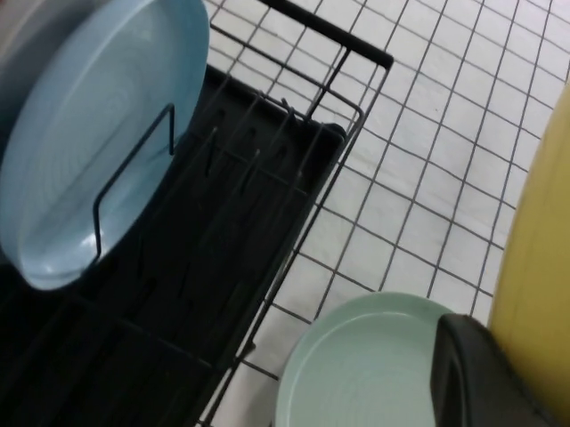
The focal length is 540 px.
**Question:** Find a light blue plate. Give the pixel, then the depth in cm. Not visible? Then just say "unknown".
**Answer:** [99, 133], 31 centimeters

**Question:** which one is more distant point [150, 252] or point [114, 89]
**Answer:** Point [150, 252] is further.

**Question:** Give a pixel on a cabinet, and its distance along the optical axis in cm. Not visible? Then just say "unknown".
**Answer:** unknown

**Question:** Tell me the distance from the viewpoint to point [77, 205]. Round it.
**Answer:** About 32 centimeters.

